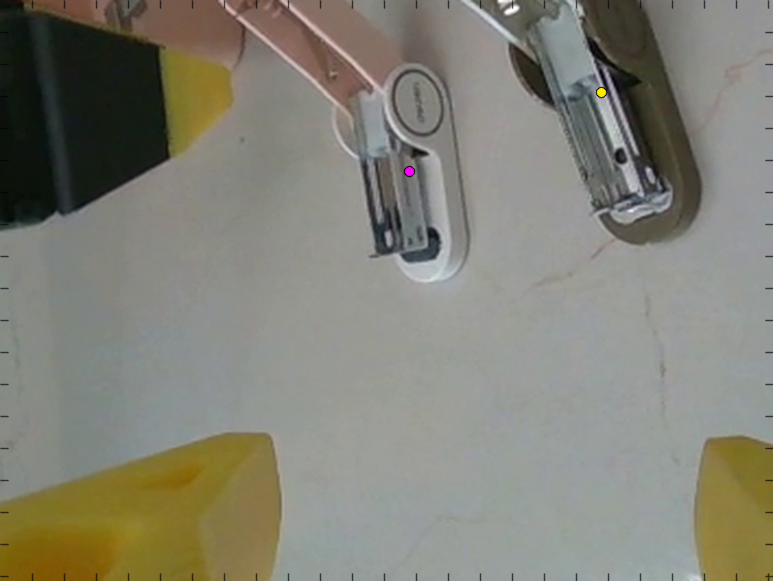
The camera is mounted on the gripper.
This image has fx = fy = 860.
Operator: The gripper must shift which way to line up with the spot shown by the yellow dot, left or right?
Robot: right
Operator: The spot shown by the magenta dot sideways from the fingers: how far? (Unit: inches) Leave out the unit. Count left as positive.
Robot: 1
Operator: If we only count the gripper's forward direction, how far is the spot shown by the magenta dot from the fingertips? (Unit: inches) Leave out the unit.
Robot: 6
